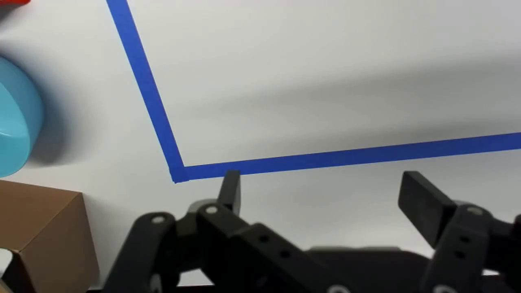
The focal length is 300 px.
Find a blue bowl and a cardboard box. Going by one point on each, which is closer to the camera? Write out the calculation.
Blue bowl: pixel (28, 102), depth ≈ 34.4 cm
Cardboard box: pixel (60, 244), depth ≈ 41.4 cm
Compare the depths: 34.4 < 41.4
Closer: blue bowl
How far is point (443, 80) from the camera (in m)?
0.321
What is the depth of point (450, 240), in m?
0.091
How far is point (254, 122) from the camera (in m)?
0.362
